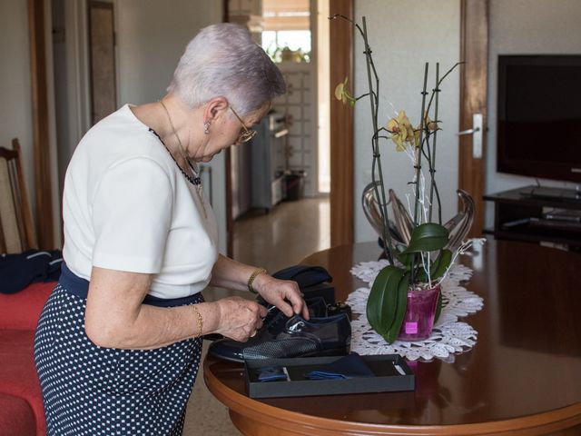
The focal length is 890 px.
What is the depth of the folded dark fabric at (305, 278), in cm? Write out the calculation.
Edges: (273, 277), (331, 277)
Actual span ≈ 14.9 cm
Span in pixels = 331 − 273 = 58 px
Depth = focal length × actual span ÷ span in pixels = 890 × 14.9 ÷ 58 = 228.6 cm
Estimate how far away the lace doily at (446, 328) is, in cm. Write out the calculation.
Edges: (345, 302), (483, 302)
Actual span ≈ 32.2 cm
Span in pixels = 483 − 345 = 138 px
Depth = focal length × actual span ÷ span in pixels = 890 × 32.2 ÷ 138 = 207.7 cm
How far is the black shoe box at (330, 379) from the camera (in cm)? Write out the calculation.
Edges: (246, 380), (413, 371)
Actual span ≈ 31.1 cm
Span in pixels = √((413 − 246)² + (380 − 371)²) = 167 px
Depth = focal length × actual span ÷ span in pixels = 890 × 31.1 ÷ 167 = 165.7 cm
